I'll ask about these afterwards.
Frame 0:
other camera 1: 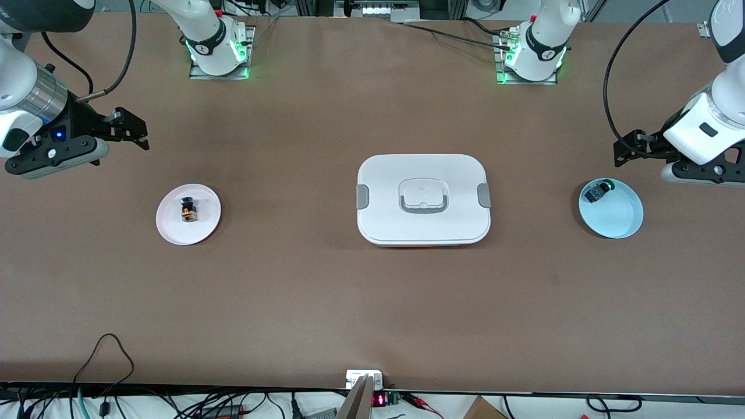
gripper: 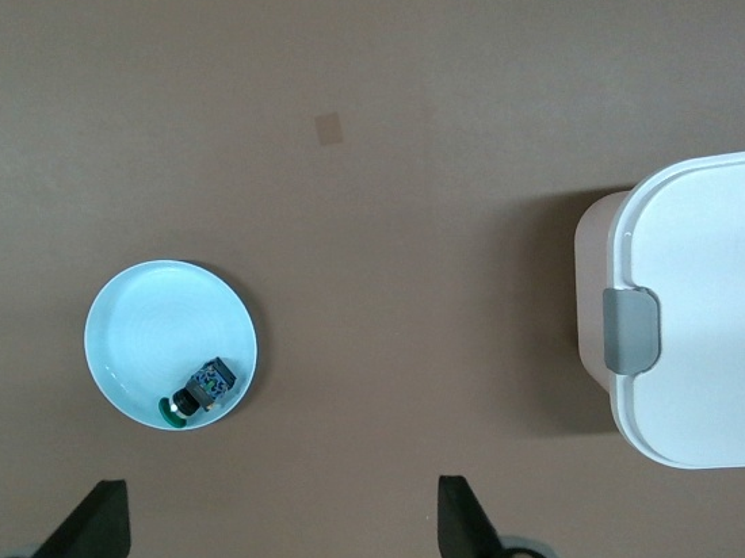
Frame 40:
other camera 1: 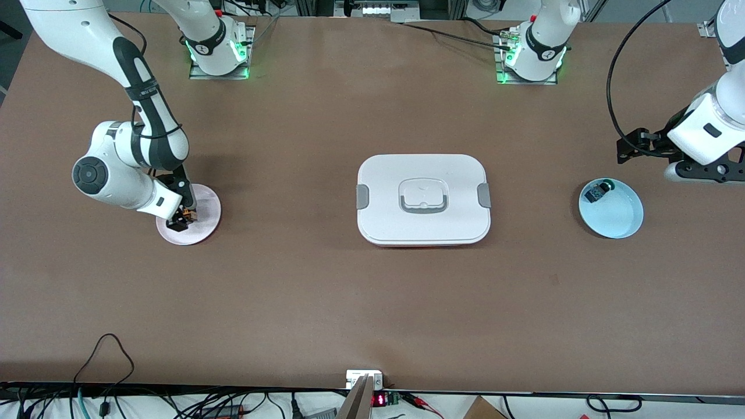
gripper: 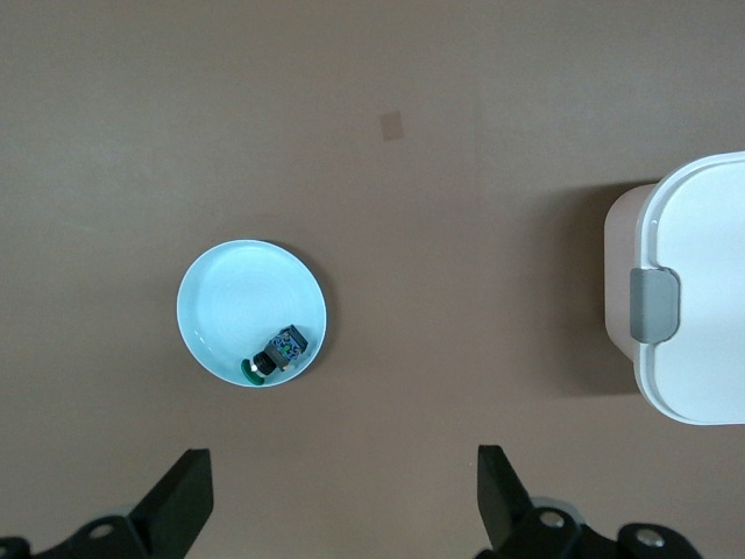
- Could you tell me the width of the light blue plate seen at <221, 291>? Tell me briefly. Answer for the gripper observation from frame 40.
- Just about 187 mm.
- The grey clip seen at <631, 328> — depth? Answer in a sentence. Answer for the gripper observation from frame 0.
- It's 375 mm away.
